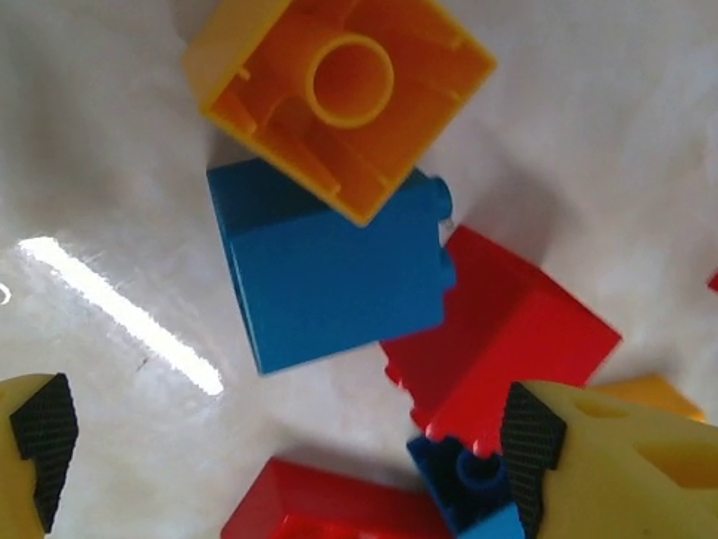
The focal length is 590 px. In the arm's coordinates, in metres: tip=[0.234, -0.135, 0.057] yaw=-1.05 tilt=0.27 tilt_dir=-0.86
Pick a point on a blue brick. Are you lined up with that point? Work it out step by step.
Blue brick: pixel (331, 265)
Going straight down, the gripper lands at: (266, 346)
Gap right in the image ≈ 0.012 m
Gap up in the image ≈ 0.016 m
Image right, in the arm's axes = (cos(yaw), sin(yaw)) = (cos(-1.05), sin(-1.05)) = (0.498, -0.867)
Image up, in the arm's axes = (-sin(yaw), cos(yaw)) = (0.867, 0.498)
Move = gap right × image right + gap up × image up = 0.012 × (0.498, -0.867) + 0.016 × (0.867, 0.498) = (0.020, -0.002) m
New position = tip + move = (0.234, -0.135) + (0.020, -0.002) = (0.254, -0.137) m
Distance to move = √(0.020² + (-0.002)²) = 0.02010 m
Lined up (within 0.02 m)? 0.02010 ≥ 0.02, so no
